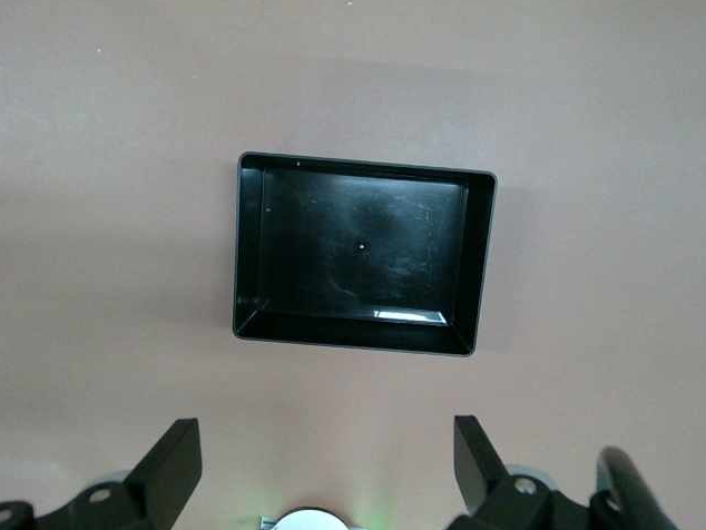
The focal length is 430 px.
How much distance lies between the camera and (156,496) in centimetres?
11.6

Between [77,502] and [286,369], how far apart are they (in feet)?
1.963

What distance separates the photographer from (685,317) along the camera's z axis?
25.70 inches

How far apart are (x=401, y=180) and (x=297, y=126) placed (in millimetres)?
170

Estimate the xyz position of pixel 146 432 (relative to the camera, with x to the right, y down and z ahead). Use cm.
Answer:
(-34.3, 27.8, 71.1)

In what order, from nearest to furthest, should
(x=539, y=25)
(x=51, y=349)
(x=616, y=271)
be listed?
1. (x=539, y=25)
2. (x=616, y=271)
3. (x=51, y=349)

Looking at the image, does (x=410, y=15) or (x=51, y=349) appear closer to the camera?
(x=410, y=15)

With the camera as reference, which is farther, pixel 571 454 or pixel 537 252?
pixel 571 454

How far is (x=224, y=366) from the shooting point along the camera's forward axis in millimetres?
690

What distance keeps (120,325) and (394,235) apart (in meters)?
0.455

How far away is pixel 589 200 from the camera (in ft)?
2.067

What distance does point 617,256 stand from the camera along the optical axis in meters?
0.642

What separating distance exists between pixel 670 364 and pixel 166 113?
0.860 metres

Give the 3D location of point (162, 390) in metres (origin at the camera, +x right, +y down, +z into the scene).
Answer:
(-0.311, 0.204, 0.698)

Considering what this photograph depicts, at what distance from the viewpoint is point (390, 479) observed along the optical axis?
712mm

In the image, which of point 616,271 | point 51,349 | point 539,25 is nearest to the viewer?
point 539,25

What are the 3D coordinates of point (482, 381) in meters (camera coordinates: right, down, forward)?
(0.206, 0.185, 0.681)

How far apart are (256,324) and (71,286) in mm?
316

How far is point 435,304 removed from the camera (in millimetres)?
664

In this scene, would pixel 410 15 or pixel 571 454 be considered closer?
pixel 410 15

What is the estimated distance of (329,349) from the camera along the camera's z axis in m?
0.680

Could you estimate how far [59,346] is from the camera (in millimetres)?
691

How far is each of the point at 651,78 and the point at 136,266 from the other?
80.5cm
